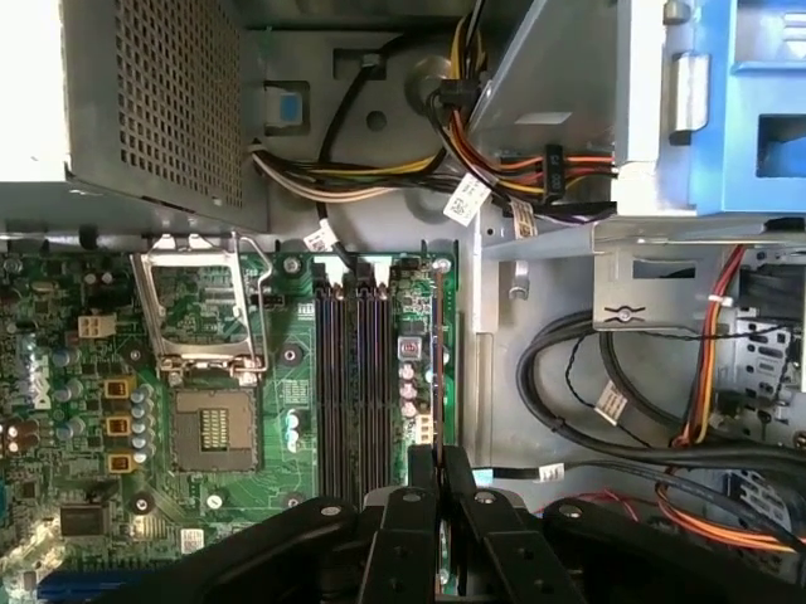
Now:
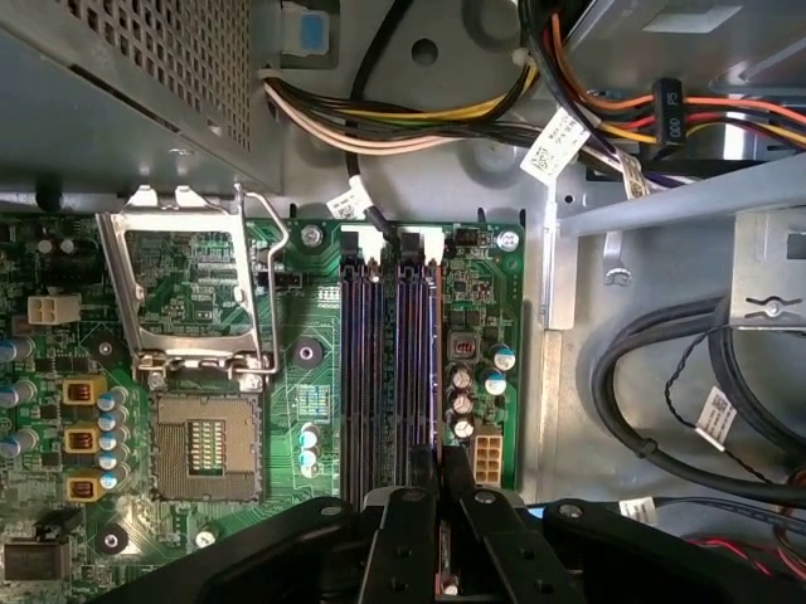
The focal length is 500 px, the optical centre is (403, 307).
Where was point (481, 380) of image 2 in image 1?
[424, 373]
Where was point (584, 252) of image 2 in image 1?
[505, 273]
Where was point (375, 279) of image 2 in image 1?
[340, 298]
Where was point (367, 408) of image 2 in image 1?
[336, 396]
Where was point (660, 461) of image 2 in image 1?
[568, 433]
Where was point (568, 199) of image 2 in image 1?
[489, 231]
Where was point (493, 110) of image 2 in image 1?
[427, 166]
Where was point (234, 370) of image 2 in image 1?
[235, 369]
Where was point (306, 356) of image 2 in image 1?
[290, 357]
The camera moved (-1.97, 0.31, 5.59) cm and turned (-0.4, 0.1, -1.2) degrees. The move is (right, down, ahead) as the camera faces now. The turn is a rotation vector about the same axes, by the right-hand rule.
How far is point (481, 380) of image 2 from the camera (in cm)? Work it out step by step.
Same point in image 1: (424, 373)
Lens distortion: small
Without the rotation = (424, 373) rotated by (0.4, -0.1, 1.2) degrees = (422, 370)
Disparity in x = 422 - 481 = -59 px
Pixels from centre = 422 - 403 = 19 px
Depth = (focal length * move right - pixels from centre * move ahead) / disparity = (500 * (-1.97) - 19 * 5.59) / (-59) = (-985 - 106.21) / (-59) = -1091.21 / (-59) = 18.5 cm
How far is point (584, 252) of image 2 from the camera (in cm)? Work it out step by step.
Same point in image 1: (505, 273)
Lens distortion: small
Without the rotation = (505, 273) rotated by (0.4, -0.1, 1.2) degrees = (505, 272)
Disparity in x = 505 - 584 = -79 px
Pixels from centre = 505 - 403 = 102 px
Depth = (focal length * move right - pixels from centre * move ahead) / disparity = (500 * (-1.97) - 102 * 5.59) / (-79) = (-985 - 570.18) / (-79) = -1555.18 / (-79) = 19.7 cm
